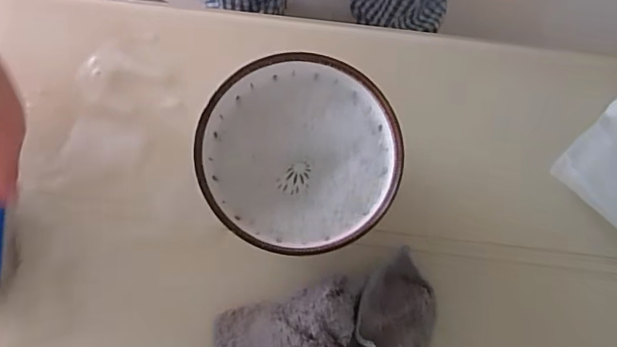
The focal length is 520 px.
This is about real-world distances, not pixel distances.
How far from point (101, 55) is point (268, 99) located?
0.15 metres

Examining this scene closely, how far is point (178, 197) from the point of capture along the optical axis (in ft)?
1.25

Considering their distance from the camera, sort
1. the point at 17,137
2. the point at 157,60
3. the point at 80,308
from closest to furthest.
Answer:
the point at 17,137
the point at 80,308
the point at 157,60

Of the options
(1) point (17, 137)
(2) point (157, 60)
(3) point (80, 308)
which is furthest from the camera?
(2) point (157, 60)

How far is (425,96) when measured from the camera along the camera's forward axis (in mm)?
500

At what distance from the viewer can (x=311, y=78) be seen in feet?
1.14

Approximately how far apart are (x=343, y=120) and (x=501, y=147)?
16.6 cm

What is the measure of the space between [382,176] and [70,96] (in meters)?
0.24

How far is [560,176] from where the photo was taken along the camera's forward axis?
0.39 m

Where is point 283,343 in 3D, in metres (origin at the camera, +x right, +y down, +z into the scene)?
(-0.016, 0.104, 0.320)

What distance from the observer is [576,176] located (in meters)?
0.39

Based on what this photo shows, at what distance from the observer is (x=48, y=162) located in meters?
0.38

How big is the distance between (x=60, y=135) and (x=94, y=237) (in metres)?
0.08

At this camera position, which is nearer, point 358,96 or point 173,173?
point 358,96

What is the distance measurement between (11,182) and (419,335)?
0.29 metres

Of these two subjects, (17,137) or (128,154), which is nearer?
(17,137)

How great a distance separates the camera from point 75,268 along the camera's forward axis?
1.207 feet

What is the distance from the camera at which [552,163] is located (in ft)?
1.30

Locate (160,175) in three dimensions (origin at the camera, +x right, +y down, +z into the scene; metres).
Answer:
(-0.111, 0.001, 0.384)

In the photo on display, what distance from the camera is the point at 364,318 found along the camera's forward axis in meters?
0.33

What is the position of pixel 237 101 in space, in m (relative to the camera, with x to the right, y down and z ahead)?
(-0.049, -0.049, 0.347)

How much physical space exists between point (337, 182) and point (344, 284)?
6.6 cm
